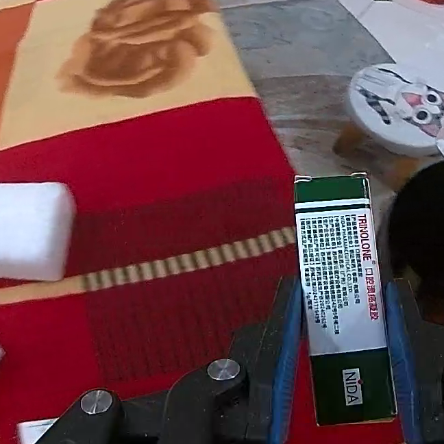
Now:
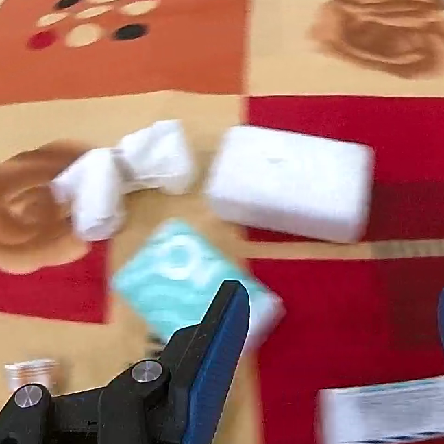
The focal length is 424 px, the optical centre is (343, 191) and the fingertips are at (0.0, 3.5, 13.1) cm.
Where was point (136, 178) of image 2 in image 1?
out of view
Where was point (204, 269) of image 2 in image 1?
out of view
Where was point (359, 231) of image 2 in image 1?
[58, 268]
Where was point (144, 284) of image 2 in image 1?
out of view
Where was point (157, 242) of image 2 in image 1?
out of view
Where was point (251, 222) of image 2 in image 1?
out of view
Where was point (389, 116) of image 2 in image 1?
[115, 142]
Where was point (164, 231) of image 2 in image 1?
out of view
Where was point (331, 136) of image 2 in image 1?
[58, 175]
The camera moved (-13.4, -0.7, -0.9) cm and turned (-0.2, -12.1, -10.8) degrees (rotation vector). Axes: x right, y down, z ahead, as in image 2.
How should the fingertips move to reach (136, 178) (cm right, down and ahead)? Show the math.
In image 1: out of view, so can't triangulate
Depth ≈ 23.1 cm
Right of the camera ≈ -12.3 cm
Down from the camera ≈ -0.8 cm
Offset = (right, down, depth) − fingertips = (-12.3, -0.8, 23.1) − (0.0, 3.5, 13.1) = (-12.3, -4.3, 10.0) cm
Would the fingertips close on that exact spot? no
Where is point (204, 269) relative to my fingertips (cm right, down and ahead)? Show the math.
In image 1: out of view, so can't triangulate
Depth ≈ 20.0 cm
Right of the camera ≈ -6.9 cm
Down from the camera ≈ 3.9 cm
Offset = (right, down, depth) − fingertips = (-6.9, 3.9, 20.0) − (0.0, 3.5, 13.1) = (-6.9, 0.4, 6.9) cm
Would the fingertips close on that exact spot? no
